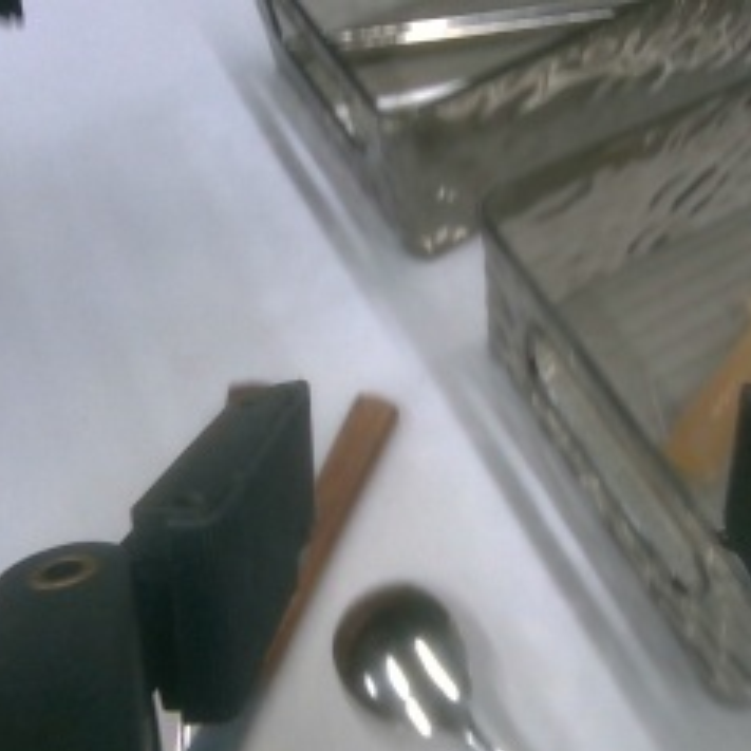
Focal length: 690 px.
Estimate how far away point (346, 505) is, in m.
0.229
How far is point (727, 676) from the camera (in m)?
0.186
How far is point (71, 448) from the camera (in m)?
0.251
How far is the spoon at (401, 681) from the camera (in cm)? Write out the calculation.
Actual size ≈ 3.5 cm
Endpoints: (354, 695), (464, 664)
Size in pixels = √((464 − 354)² + (695 − 664)²) = 114 px
Distance from the camera = focal length × actual size / size in pixels = 690 × 3.5 / 114 = 21.2 cm
